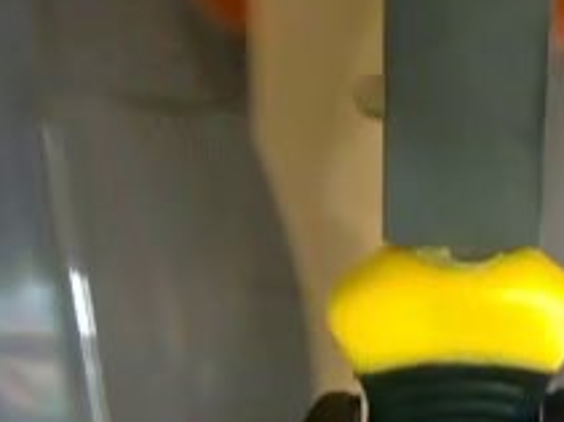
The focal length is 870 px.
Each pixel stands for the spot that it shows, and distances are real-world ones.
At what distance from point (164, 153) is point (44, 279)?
3.6 cm

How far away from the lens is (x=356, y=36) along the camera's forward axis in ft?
0.43

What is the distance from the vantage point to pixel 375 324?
8.5 centimetres

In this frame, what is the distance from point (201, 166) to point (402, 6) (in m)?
0.08

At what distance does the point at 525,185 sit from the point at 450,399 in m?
0.02

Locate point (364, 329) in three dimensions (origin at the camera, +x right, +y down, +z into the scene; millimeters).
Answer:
(8, 11, 86)

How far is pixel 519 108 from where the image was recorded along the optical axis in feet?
0.26

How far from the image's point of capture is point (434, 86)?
3.14 inches

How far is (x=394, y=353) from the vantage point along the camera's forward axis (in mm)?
85

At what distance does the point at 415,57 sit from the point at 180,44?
0.218 feet

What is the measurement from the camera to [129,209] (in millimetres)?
157

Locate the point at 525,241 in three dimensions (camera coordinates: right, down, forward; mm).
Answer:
(23, 3, 82)

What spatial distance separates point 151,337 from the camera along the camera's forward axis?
6.72 inches

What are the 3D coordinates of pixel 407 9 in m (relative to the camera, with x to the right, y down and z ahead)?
(0.012, -0.019, 0.079)

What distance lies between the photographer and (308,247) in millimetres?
154

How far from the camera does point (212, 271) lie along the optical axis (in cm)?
16.1
